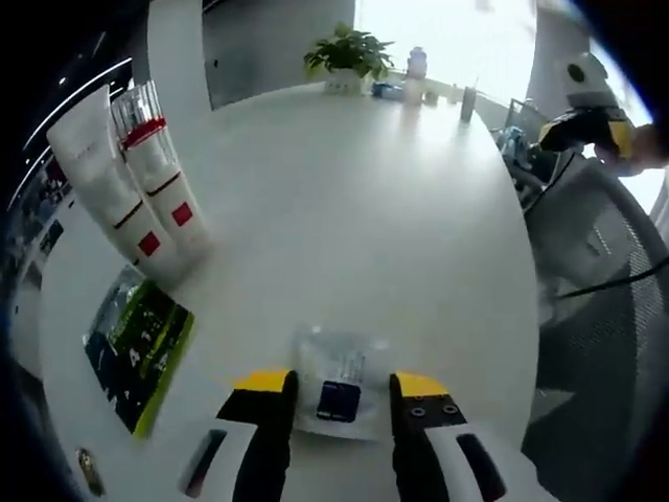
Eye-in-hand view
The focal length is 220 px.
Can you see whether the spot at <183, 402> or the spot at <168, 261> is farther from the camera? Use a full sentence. Between the spot at <183, 402> and the spot at <168, 261>, the more distant from the lens is the spot at <168, 261>.
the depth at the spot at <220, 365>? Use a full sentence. The camera is separated from the spot at <220, 365> by 12.1 cm.
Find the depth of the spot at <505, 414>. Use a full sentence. The estimated depth of the spot at <505, 414> from the camera is 10.0 cm.
